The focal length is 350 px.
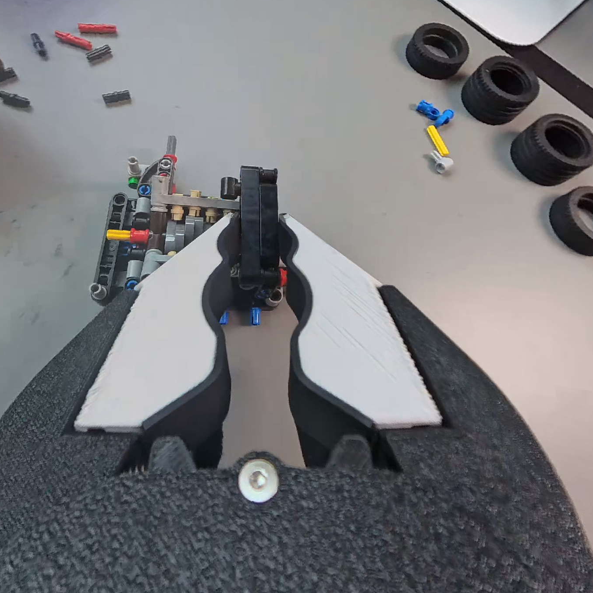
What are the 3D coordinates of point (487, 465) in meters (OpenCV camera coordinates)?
(0.031, 0.027, 0.065)

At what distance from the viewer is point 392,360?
80mm

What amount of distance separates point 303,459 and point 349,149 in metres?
0.18

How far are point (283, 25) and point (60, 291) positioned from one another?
239 mm

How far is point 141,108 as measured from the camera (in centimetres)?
19.8

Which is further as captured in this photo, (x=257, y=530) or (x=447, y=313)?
(x=447, y=313)

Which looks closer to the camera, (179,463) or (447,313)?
(179,463)

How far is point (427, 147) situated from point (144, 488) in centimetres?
24.8

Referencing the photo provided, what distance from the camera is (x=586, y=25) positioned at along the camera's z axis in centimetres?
30.8

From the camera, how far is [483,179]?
0.24 m

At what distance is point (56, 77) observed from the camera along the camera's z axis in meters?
0.19

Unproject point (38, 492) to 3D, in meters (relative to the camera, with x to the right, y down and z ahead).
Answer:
(-0.039, 0.029, 0.054)

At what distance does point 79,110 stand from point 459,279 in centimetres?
24.5

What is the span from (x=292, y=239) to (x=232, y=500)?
0.08 m

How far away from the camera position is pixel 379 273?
0.664ft

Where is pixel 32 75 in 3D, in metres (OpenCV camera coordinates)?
(-0.163, -0.137, 0.188)

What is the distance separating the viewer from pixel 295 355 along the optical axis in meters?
0.08

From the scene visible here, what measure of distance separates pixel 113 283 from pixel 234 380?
7.3 cm

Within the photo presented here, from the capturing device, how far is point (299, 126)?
0.716 feet

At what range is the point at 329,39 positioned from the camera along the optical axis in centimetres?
24.5
